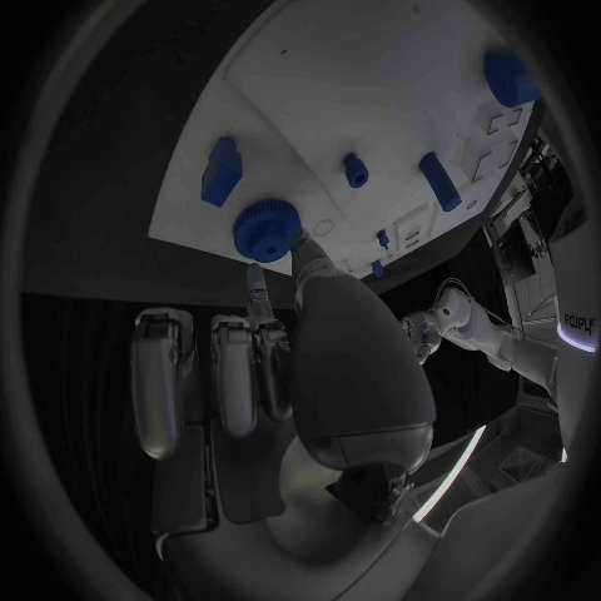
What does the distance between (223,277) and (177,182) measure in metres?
0.135

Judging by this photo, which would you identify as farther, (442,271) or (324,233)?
(442,271)

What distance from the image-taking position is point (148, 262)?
0.438 ft

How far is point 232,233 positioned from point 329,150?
10.1 cm

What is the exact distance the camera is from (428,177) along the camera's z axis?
9.4 cm

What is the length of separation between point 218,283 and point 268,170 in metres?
0.160

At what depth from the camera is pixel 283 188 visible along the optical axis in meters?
0.117

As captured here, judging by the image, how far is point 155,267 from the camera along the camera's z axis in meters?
0.144

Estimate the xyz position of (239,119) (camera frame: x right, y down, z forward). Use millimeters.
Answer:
(-31, -77, 67)

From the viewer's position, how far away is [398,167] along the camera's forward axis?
0.102 m

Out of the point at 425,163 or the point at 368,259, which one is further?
the point at 368,259

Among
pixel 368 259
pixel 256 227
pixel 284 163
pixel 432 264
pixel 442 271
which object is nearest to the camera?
pixel 284 163

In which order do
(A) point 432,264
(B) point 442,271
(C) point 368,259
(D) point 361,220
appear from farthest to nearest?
1. (B) point 442,271
2. (A) point 432,264
3. (C) point 368,259
4. (D) point 361,220

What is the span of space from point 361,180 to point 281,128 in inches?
2.15

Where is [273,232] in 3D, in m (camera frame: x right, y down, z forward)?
(-0.018, -0.042, 0.128)

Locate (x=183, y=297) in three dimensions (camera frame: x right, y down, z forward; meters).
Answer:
(-0.168, -0.002, 0.216)

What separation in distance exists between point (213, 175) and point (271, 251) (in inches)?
3.32

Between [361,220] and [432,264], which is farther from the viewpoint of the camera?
[432,264]

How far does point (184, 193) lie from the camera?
0.302 feet

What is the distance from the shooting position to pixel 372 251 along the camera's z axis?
26.1cm

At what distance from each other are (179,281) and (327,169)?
0.195m

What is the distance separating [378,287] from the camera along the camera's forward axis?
21.07 inches

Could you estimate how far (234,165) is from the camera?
68 mm
